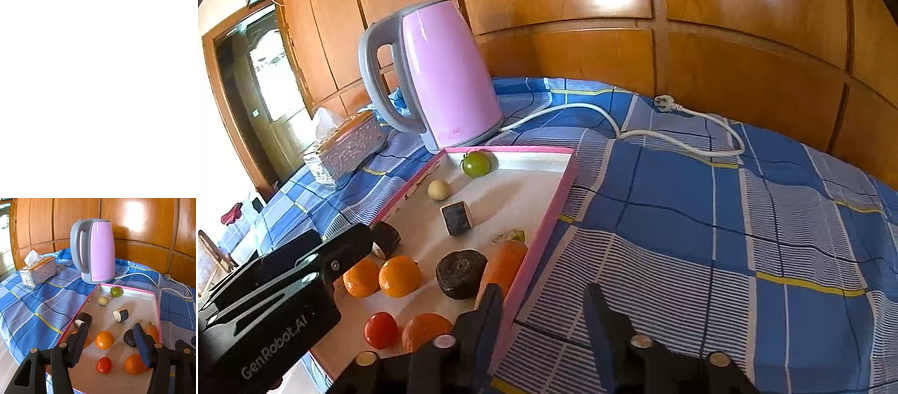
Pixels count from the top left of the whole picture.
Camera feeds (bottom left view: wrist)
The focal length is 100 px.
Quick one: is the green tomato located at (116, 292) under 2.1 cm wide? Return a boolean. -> False
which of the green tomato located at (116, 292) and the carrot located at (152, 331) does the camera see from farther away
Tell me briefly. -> The green tomato, it's more distant.
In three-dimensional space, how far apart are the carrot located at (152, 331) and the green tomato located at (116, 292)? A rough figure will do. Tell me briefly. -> Around 16 cm, point to point.
